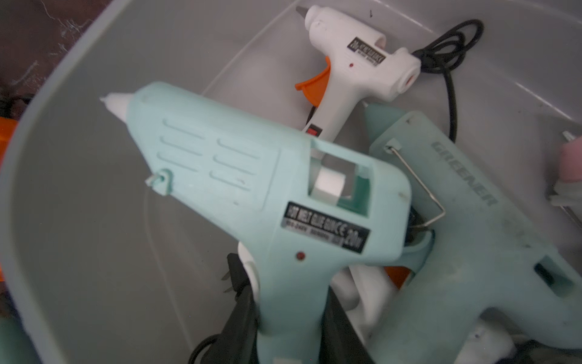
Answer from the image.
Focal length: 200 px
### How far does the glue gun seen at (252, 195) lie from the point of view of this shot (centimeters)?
Around 6.5 centimeters

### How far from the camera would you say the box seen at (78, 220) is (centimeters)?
Around 12.1 centimeters

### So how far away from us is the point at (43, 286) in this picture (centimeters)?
Around 9.2 centimeters

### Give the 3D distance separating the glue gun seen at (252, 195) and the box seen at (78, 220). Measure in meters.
Around 0.126 meters

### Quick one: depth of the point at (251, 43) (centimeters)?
Around 18.6 centimeters

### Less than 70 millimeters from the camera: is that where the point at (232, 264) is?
No

